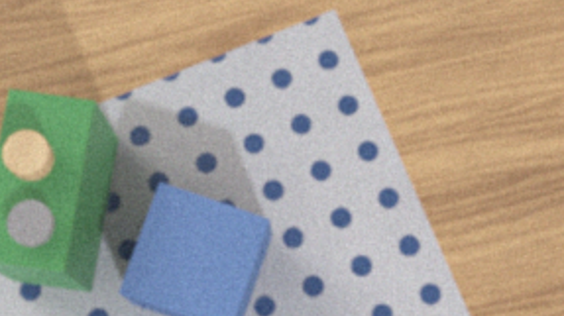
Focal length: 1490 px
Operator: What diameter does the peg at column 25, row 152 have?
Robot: 1.6 centimetres
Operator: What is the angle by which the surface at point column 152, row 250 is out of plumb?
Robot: 90°
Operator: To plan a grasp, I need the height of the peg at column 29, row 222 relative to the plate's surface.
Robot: 0.6 centimetres
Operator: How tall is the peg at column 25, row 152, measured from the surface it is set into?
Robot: 1.2 centimetres
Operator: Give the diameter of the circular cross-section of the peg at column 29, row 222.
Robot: 1.6 centimetres
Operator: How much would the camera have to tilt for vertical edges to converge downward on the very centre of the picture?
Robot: 11°
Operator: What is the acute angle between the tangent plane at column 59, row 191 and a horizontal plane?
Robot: 0°
